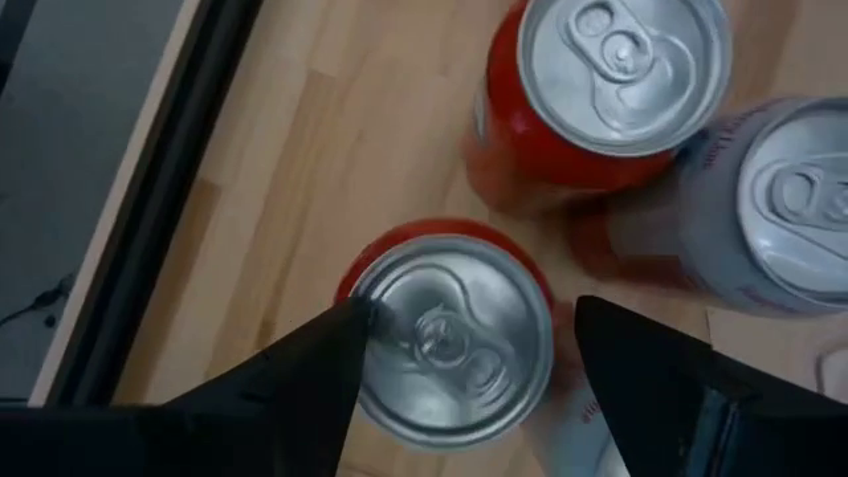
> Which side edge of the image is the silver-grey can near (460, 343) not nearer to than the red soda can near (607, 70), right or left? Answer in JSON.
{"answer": "right"}
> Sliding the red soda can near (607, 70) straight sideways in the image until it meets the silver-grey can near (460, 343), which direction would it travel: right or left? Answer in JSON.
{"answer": "left"}
